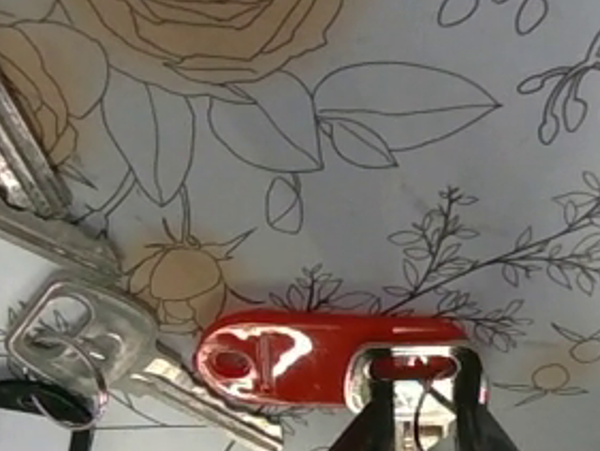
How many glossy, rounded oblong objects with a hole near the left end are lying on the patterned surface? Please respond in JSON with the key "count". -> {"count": 1}
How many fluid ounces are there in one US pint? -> 16 US fluid ounces
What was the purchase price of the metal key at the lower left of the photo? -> The photo cannot show that.
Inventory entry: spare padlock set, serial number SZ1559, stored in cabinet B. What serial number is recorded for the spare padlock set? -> SZ1559
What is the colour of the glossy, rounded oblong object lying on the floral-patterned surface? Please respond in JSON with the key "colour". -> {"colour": "red"}
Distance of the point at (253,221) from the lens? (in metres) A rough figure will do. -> about 0.13 metres
